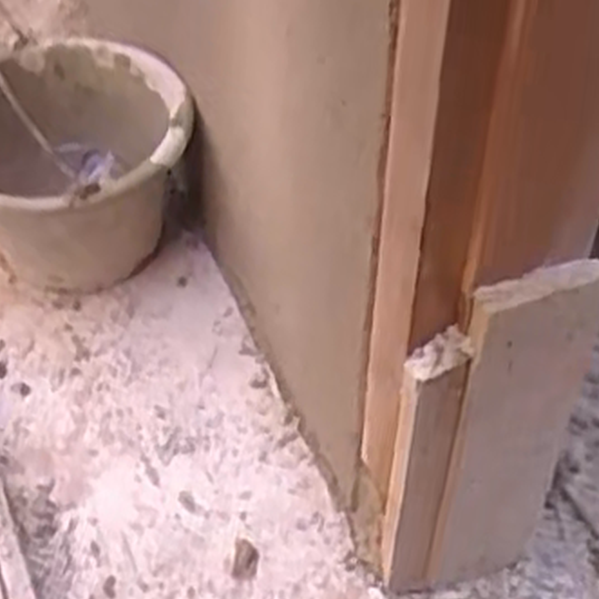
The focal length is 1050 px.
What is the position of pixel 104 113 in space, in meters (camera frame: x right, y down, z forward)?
(-0.204, -0.194, 1.117)

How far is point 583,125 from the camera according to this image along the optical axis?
2.449 feet

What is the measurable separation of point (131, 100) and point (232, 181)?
0.675 feet

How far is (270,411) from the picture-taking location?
35.12 inches

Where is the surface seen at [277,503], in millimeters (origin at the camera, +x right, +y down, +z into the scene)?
(-19, 175, 892)

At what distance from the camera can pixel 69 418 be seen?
96.7cm

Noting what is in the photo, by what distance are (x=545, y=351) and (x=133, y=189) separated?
46.7 cm

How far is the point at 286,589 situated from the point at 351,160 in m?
0.370

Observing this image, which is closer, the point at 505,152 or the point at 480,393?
the point at 480,393

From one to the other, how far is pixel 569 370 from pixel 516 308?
0.214ft

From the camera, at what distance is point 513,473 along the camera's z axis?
2.563 feet

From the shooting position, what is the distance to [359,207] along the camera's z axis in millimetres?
694

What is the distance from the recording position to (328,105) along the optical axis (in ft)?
2.304

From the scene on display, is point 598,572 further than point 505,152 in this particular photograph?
Yes

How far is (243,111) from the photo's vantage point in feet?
2.995

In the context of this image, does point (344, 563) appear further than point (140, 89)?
No

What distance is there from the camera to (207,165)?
1.050 metres

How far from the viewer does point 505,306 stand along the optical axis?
0.656m

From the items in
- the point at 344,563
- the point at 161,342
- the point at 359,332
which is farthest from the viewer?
the point at 161,342

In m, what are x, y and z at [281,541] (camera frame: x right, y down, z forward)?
(-0.015, 0.205, 0.880)

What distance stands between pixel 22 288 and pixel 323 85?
48.1cm

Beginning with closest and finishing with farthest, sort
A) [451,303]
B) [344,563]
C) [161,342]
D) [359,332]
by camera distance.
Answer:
[451,303] < [359,332] < [344,563] < [161,342]

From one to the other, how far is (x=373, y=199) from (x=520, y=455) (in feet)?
0.763
